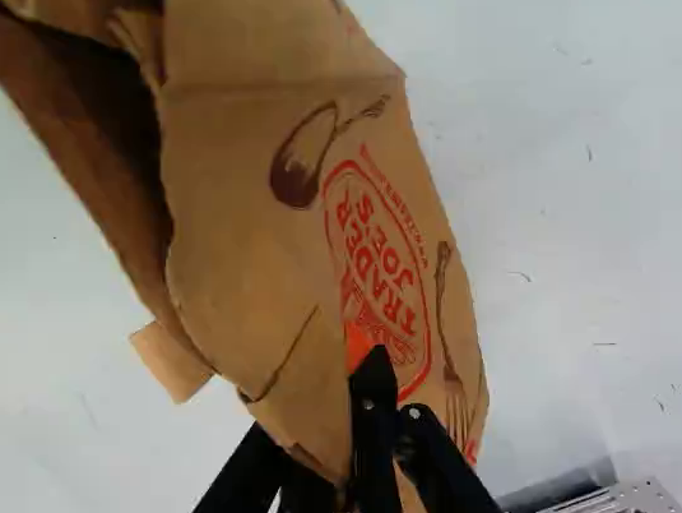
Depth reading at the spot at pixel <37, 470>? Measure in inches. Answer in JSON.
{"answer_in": 22.7}
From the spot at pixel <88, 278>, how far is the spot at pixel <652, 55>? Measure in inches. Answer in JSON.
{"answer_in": 30.4}
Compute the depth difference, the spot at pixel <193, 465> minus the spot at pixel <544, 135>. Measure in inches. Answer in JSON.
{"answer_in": 6.7}
